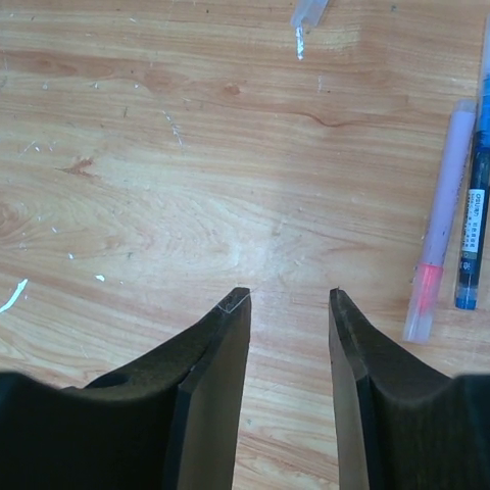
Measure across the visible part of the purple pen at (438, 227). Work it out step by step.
Physical span ≈ 12.0 cm
Edges: (414, 341), (465, 100)
Apparent span = √((465 - 414)² + (341 - 100)²) = 246 px
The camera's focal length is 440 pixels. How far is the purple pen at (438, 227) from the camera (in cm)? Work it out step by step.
Distance = focal length × physical span / apparent span = 440 × 12.0 / 246 = 21.5 cm
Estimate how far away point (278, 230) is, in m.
0.242
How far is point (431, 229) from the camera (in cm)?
21.2
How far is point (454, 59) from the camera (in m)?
0.217
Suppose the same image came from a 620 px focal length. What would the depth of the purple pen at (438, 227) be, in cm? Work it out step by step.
Distance = focal length × physical span / apparent span = 620 × 12.0 / 246 = 30.2 cm
